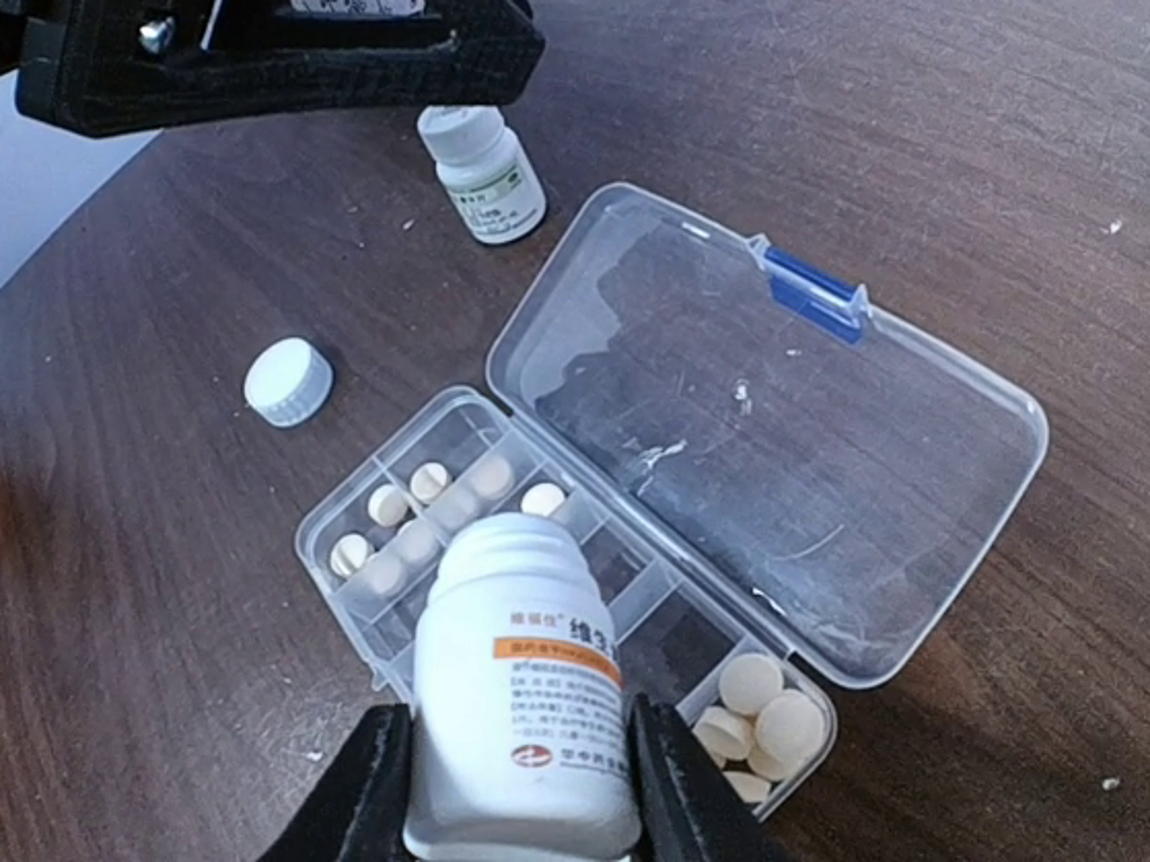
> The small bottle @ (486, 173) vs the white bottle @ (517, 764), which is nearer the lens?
The white bottle.
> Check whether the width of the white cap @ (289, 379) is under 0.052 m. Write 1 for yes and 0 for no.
1
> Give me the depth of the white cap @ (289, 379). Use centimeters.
22.5 cm.
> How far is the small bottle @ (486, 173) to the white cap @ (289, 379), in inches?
3.7 in.
